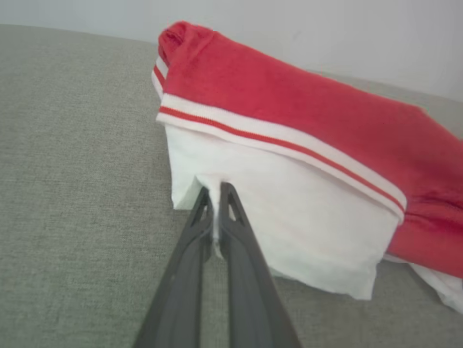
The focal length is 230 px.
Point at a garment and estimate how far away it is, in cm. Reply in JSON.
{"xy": [432, 185], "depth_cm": 15.3}
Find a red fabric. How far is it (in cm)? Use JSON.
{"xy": [456, 177], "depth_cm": 14.8}
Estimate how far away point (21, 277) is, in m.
0.126
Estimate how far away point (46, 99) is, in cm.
20.8
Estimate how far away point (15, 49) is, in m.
0.260
